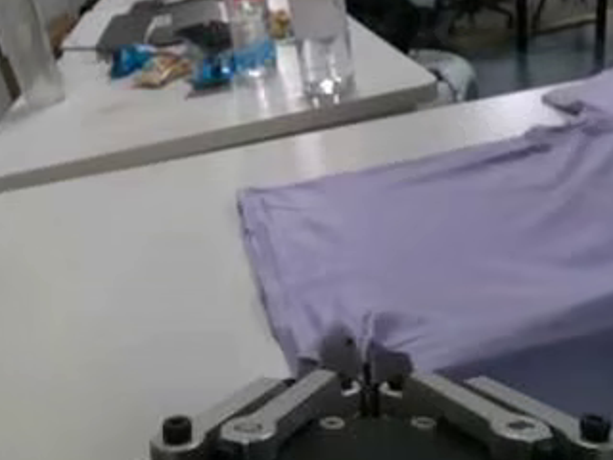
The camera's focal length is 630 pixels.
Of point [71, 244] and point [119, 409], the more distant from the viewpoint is point [71, 244].
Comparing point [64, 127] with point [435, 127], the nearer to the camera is point [435, 127].
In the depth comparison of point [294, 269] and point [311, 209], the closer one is point [294, 269].
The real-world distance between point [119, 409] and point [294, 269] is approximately 15.3 cm.
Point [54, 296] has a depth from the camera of 48.1 cm.
